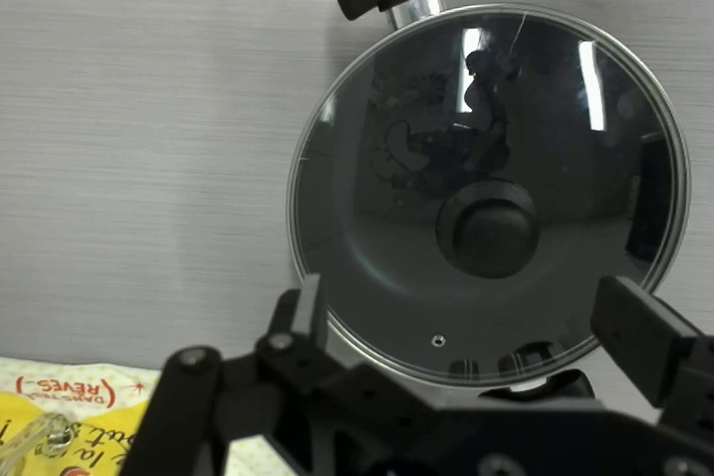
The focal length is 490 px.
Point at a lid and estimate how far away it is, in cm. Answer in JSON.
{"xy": [489, 190], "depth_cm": 27.9}
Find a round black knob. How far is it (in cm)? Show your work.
Pixel: (486, 218)
Opposite edges: (437, 241), (536, 219)
Size in the image = sqrt((536 - 437)^2 + (241 - 219)^2) = 101 px
Actual size: about 5.5 cm
Depth = focal length * actual size / size in the image = 490 * 5.5 / 101 = 26.7 cm
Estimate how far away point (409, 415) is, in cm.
8.7
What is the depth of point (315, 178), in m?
0.327
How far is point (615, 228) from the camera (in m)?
0.321
